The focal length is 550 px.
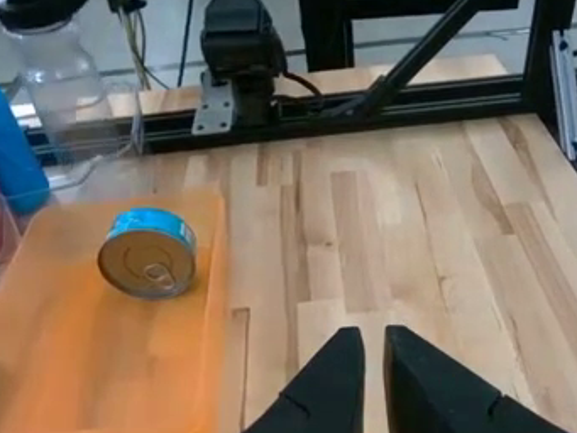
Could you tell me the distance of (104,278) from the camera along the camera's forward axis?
559mm

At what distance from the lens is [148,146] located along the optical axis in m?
0.725

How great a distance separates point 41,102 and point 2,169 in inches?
3.57

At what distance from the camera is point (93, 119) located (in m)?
0.601

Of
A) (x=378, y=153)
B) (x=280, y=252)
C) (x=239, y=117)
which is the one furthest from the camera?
(x=239, y=117)

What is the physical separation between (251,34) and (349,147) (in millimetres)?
179

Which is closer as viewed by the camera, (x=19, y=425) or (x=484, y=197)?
(x=19, y=425)

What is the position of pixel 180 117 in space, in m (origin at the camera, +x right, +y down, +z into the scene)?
(-0.145, -0.133, 0.761)

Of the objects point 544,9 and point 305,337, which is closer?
point 305,337

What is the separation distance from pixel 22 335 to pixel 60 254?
0.096 meters

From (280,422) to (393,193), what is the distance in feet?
1.821

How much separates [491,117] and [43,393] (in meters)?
0.592

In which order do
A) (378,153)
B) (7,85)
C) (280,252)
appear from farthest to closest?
(7,85), (378,153), (280,252)

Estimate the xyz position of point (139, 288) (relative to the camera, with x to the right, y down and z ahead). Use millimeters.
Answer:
(-138, 68, 518)

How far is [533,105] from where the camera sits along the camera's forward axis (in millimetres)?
688

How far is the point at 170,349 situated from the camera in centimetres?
47.8

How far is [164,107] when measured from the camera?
800mm

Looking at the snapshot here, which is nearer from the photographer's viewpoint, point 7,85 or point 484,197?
point 484,197

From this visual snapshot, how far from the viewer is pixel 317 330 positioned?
0.474m

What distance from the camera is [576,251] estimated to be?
503 millimetres

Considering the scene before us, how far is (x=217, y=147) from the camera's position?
28.53 inches

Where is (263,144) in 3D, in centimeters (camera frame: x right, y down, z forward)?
(-3.1, -9.1, 71.5)

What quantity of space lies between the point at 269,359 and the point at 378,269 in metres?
0.138
